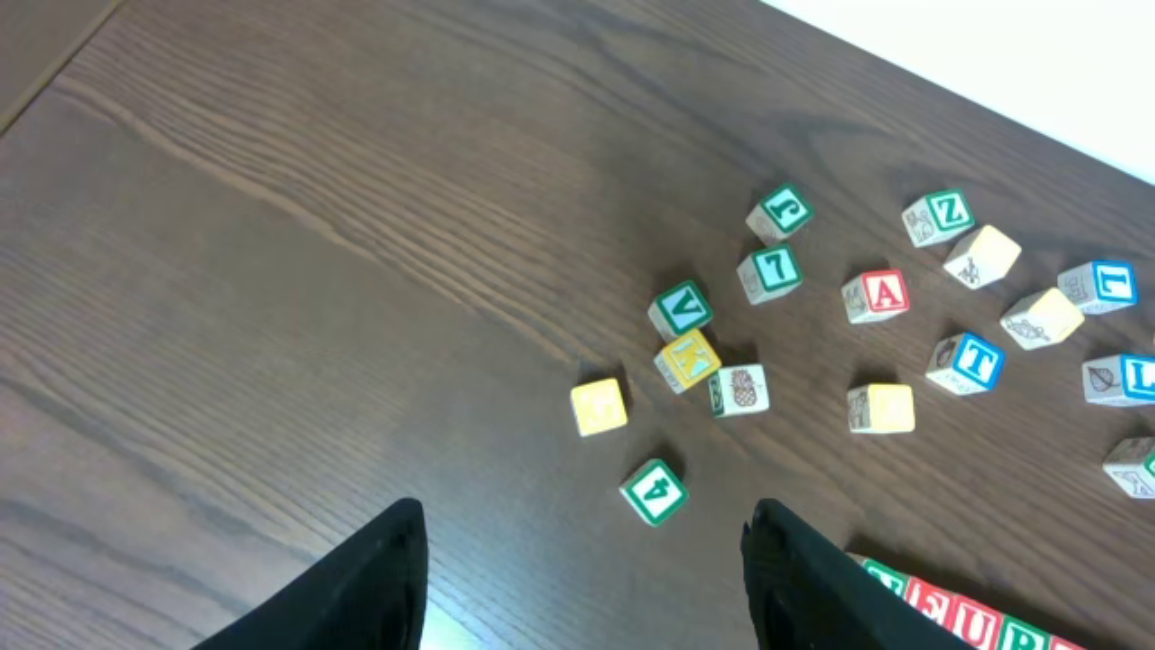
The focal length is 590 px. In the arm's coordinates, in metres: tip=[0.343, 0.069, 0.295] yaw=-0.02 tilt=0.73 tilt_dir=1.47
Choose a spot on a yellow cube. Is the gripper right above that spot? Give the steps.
Yellow cube: at (600, 407)
Spot straight below the gripper: (544, 497)
Error right in the picture: about 0.033 m
Error up in the picture: about 0.056 m
Picture right, in the arm's axes = (cos(yaw), sin(yaw)) = (cos(-0.02), sin(-0.02)) = (1.000, -0.020)
Picture up, in the arm's axes = (-sin(yaw), cos(yaw)) = (0.020, 1.000)
Move = error right * picture right + error up * picture up = 0.033 * (1.000, -0.020) + 0.056 * (0.020, 1.000) = (0.034, 0.055) m
Target = tip + move = (0.343, 0.069) + (0.034, 0.055) = (0.377, 0.124) m
Distance to move = sqrt(0.034^2 + 0.055^2) = 0.065 m
Lined up (within 0.02 m)? 0.065 >= 0.02, so no
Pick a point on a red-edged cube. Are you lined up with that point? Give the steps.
Red-edged cube: at (876, 297)
Spot straight below the gripper: (544, 497)
Error right in the picture: about 0.222 m
Error up in the picture: about 0.134 m
Picture right, in the arm's axes = (cos(yaw), sin(yaw)) = (cos(-0.02), sin(-0.02)) = (1.000, -0.020)
Picture up, in the arm's axes = (-sin(yaw), cos(yaw)) = (0.020, 1.000)
Move = error right * picture right + error up * picture up = 0.222 * (1.000, -0.020) + 0.134 * (0.020, 1.000) = (0.225, 0.130) m
Target = tip + move = (0.343, 0.069) + (0.225, 0.130) = (0.568, 0.199) m
Distance to move = sqrt(0.225^2 + 0.130^2) = 0.260 m
Lined up (within 0.02 m)? 0.260 >= 0.02, so no
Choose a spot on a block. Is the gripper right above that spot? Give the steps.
Block: at (1044, 318)
Spot straight below the gripper: (544, 497)
Error right in the picture: about 0.342 m
Error up in the picture: about 0.122 m
Picture right, in the arm's axes = (cos(yaw), sin(yaw)) = (cos(-0.02), sin(-0.02)) = (1.000, -0.020)
Picture up, in the arm's axes = (-sin(yaw), cos(yaw)) = (0.020, 1.000)
Move = error right * picture right + error up * picture up = 0.342 * (1.000, -0.020) + 0.122 * (0.020, 1.000) = (0.344, 0.115) m
Target = tip + move = (0.343, 0.069) + (0.344, 0.115) = (0.687, 0.184) m
Distance to move = sqrt(0.344^2 + 0.115^2) = 0.363 m
Lined up (within 0.02 m)? 0.363 >= 0.02, so no
